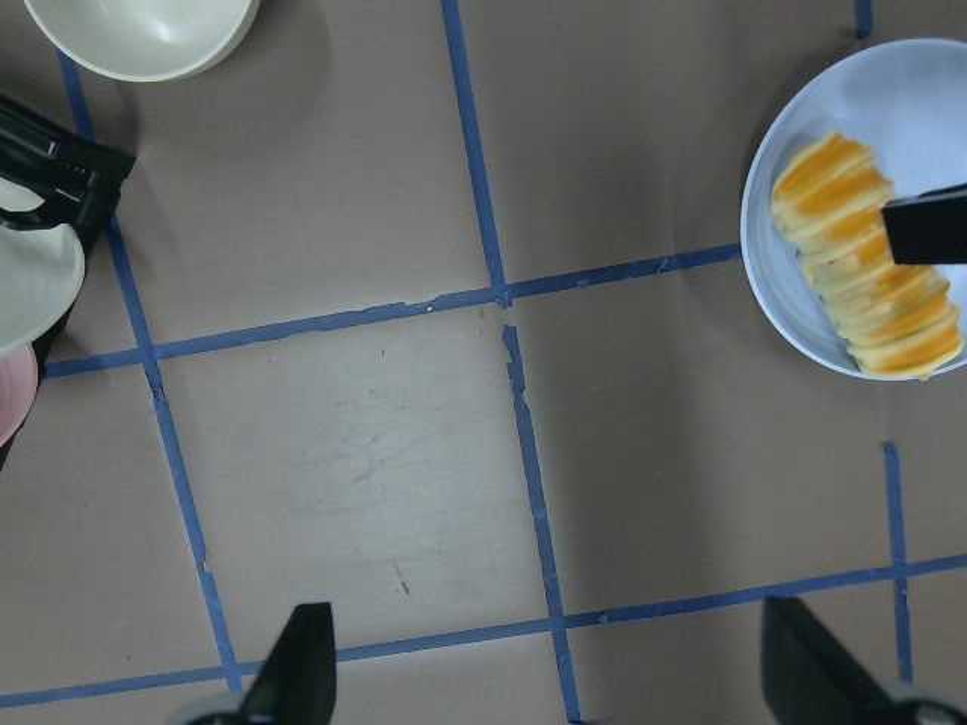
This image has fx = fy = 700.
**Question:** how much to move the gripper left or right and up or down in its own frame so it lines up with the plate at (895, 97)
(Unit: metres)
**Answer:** Right: 0.23 metres, up: 0.19 metres

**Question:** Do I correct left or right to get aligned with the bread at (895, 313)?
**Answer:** Right

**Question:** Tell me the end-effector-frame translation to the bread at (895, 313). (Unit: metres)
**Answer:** Right: 0.22 metres, up: 0.06 metres, forward: 0.25 metres

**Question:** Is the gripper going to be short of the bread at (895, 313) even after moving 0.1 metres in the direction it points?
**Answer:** Yes

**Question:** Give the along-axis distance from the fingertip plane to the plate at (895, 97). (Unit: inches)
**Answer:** Approximately 11 inches

